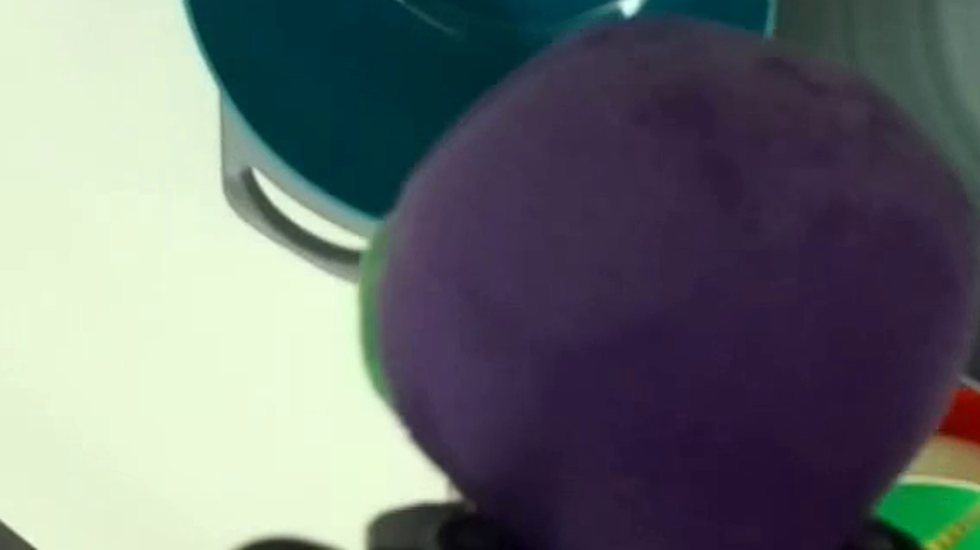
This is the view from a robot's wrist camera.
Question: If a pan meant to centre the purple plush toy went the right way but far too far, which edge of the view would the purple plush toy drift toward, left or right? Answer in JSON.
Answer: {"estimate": "left"}

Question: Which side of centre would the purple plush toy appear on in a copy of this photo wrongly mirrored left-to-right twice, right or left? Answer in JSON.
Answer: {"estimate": "right"}

